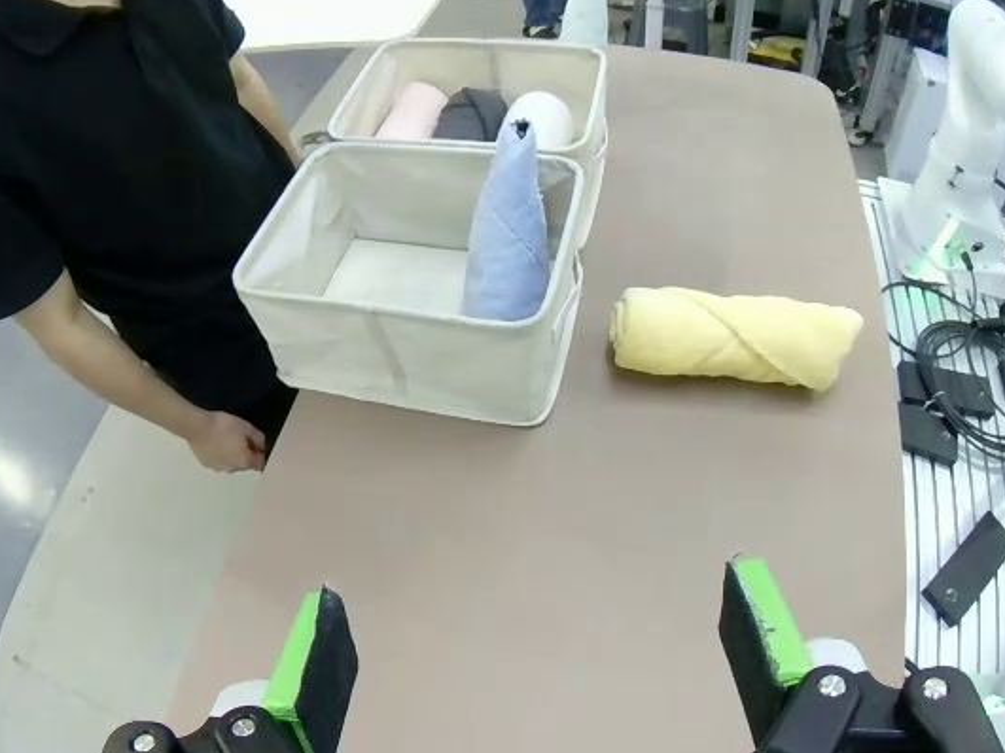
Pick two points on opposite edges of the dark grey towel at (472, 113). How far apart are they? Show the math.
Physical size ≈ 7.7 cm
Opposite edges: (442, 112), (505, 116)
Size in the image = √((505 − 442)² + (116 − 112)²) = 63 px
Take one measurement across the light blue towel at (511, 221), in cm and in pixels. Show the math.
Physical size ≈ 6.4 cm
Opposite edges: (473, 217), (545, 225)
Size in the image = √((545 − 473)² + (225 − 217)²) = 72 px
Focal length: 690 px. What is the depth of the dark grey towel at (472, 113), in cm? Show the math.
Depth = focal length × physical size ÷ size in the image = 690 × 7.7 ÷ 63 = 84.3 cm
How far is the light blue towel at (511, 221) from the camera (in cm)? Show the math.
Depth = focal length × physical size ÷ size in the image = 690 × 6.4 ÷ 72 = 61.3 cm
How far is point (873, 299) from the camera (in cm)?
67.4
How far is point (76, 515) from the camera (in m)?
1.633
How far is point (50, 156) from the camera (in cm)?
51.4
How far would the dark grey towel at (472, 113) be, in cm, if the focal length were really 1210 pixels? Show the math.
Depth = focal length × physical size ÷ size in the image = 1210 × 7.7 ÷ 63 = 147.9 cm
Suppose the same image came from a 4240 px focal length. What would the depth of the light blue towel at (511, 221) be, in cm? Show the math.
Depth = focal length × physical size ÷ size in the image = 4240 × 6.4 ÷ 72 = 376.9 cm
